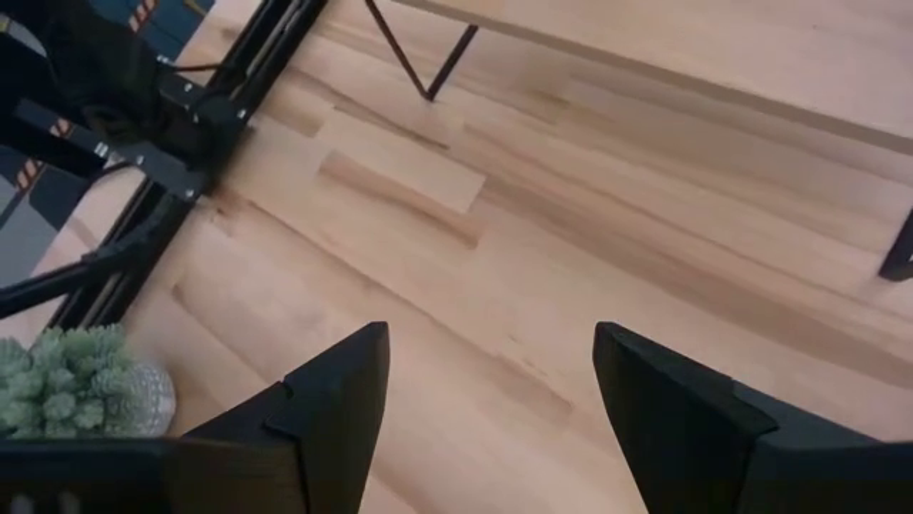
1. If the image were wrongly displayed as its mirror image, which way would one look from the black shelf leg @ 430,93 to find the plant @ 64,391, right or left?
Right
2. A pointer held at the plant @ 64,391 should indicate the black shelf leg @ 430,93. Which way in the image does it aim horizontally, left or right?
Right
